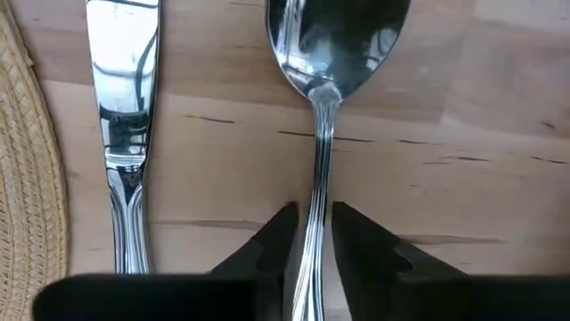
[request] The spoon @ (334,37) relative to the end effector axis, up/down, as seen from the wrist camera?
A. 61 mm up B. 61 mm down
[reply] A
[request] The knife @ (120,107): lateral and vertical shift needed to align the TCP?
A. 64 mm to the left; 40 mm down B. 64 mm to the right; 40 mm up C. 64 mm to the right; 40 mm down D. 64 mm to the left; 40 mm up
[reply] D
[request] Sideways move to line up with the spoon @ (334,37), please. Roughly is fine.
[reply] 3 mm to the right
